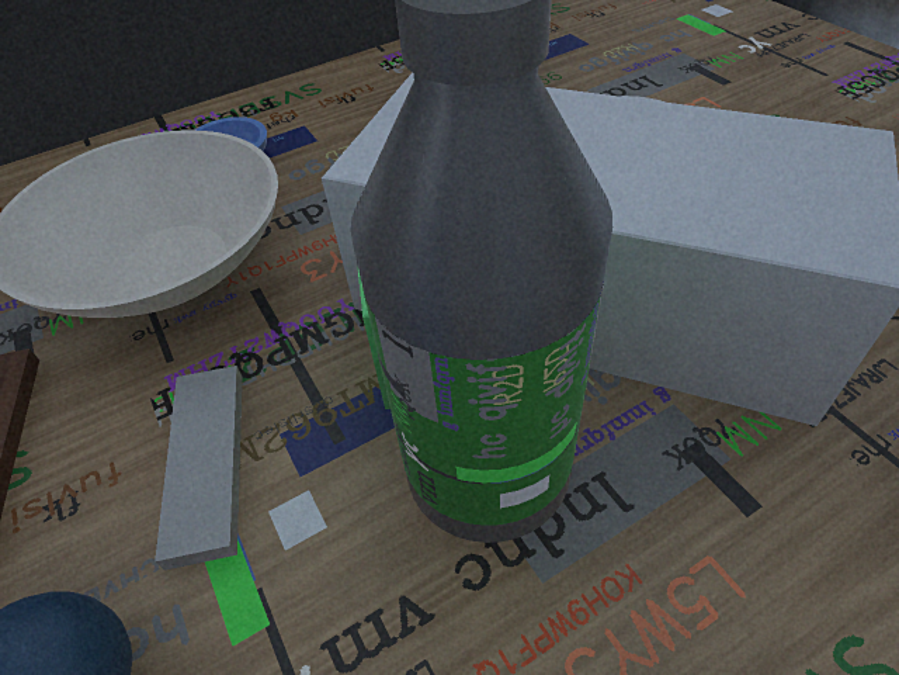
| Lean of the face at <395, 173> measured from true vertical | 29° |
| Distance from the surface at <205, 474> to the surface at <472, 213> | 18 cm |
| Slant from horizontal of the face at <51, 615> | 37° |
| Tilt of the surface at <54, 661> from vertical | 53° |
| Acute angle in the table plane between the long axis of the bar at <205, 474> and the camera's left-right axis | 79° |
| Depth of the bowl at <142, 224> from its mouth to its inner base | 4 cm |
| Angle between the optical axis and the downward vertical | 41° |
